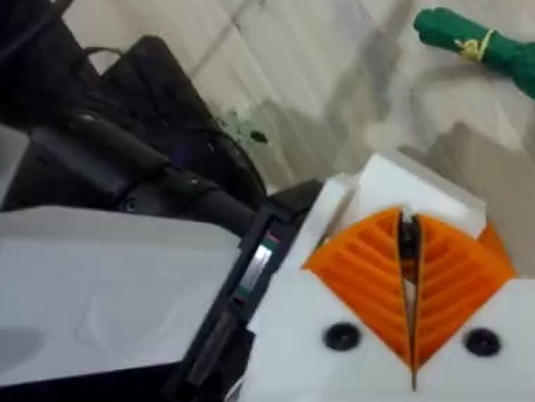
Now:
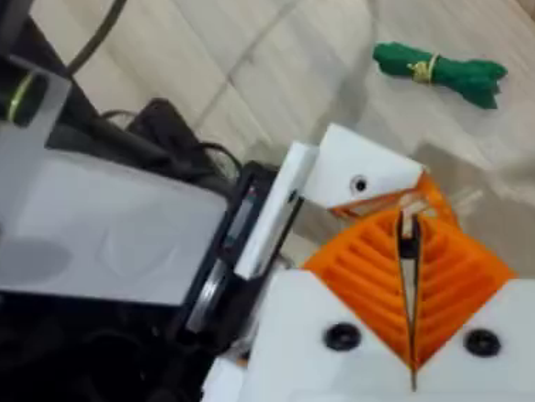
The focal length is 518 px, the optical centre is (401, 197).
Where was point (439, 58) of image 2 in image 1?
[494, 35]
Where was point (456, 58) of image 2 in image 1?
[514, 38]
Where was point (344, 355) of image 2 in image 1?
on the gripper
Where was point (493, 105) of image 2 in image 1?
out of view
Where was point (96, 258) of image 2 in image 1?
[70, 337]
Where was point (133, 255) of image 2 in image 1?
[117, 325]
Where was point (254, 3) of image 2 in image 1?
out of view
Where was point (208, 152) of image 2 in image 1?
[207, 104]
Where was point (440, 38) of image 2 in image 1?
[497, 5]
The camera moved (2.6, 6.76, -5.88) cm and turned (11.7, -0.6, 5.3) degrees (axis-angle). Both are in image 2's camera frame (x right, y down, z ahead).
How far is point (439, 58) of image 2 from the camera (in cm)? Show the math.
Match in image 1: (494, 35)
Lens distortion: small
With the camera's turn undone = (494, 35) rotated by (-11.7, 0.6, -5.3) degrees = (486, 138)
Parallax in y = 138 - 58 = 80 px
Pixels from centre = 138 - 197 = -59 px
Depth = (focal length * move down - pixels from centre * move ahead) / parallax = (518 * 6.76 - (-59) * (-5.88)) / 80 = (3501.68 - 346.92) / 80 = 3154.76 / 80 = 39.4 cm
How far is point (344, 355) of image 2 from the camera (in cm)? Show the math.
Match in image 1: it moves with the camera, so can't triangulate
Depth ~ 11.4 cm
